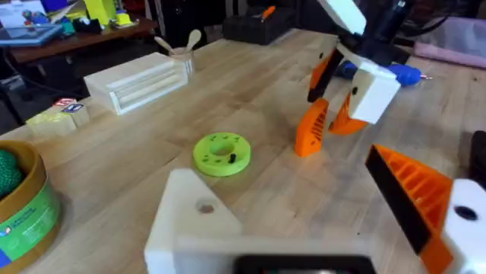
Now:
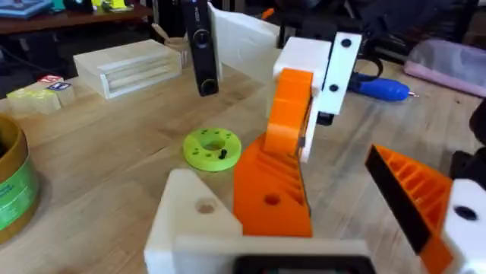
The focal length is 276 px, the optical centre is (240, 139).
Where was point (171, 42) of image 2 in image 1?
[174, 53]
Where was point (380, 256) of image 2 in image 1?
[400, 248]
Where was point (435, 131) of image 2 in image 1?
[452, 112]
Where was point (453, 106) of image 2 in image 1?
[470, 85]
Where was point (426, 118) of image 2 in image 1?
[441, 100]
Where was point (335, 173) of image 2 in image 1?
[347, 166]
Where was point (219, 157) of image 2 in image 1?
[229, 161]
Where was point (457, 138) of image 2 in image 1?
[476, 118]
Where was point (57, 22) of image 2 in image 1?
[68, 45]
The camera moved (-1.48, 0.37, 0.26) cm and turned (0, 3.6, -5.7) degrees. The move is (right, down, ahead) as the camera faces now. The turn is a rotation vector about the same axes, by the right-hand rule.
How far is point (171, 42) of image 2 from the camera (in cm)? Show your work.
Match in image 1: (174, 53)
Lens distortion: small
With the camera's turn undone = (174, 53) rotated by (0, -3.6, 5.7) degrees = (164, 45)
Disparity in x = 164 - 171 = -7 px, too small to triangulate
Depth by eye ~ 66.0 cm
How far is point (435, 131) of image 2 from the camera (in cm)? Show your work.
Match in image 1: (452, 112)
Lens distortion: small
With the camera's turn undone = (452, 112) rotated by (0, -3.6, 5.7) degrees = (427, 133)
Disparity in x = 427 - 435 = -8 px, too small to triangulate
Depth by eye ~ 54.9 cm
